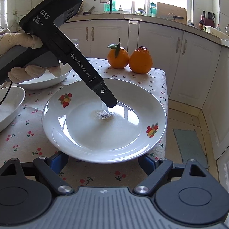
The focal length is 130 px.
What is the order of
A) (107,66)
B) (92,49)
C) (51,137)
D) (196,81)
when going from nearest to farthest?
(51,137) < (107,66) < (196,81) < (92,49)

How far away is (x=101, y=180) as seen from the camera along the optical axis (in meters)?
0.133

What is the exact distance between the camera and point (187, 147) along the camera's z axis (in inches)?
33.89

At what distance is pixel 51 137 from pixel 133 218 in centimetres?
10.9

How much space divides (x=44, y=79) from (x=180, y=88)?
44.62 inches

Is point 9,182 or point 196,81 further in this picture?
point 196,81

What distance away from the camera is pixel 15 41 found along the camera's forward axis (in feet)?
0.380

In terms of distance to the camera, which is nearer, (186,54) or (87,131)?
(87,131)

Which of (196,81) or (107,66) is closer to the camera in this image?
(107,66)

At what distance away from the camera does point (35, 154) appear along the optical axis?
0.150 metres

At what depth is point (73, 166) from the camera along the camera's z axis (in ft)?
0.473

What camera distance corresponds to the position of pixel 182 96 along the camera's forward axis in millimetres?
1140

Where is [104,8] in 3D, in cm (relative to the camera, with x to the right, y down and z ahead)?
(-9.5, -133.3, 125.1)

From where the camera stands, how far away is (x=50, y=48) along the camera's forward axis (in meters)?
0.131

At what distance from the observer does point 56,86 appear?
31.0 cm

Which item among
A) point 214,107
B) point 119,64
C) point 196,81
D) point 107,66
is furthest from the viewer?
point 196,81

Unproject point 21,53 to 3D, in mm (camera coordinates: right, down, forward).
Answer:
(-123, -86, 132)

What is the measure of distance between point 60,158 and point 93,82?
96 mm

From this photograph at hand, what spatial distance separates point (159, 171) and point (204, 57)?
1205 mm

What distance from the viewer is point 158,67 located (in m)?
1.075

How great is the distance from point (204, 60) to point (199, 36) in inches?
8.24

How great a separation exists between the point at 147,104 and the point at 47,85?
9.29 inches

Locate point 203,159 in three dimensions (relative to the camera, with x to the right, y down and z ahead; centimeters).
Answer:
(67.0, 31.9, 77.1)
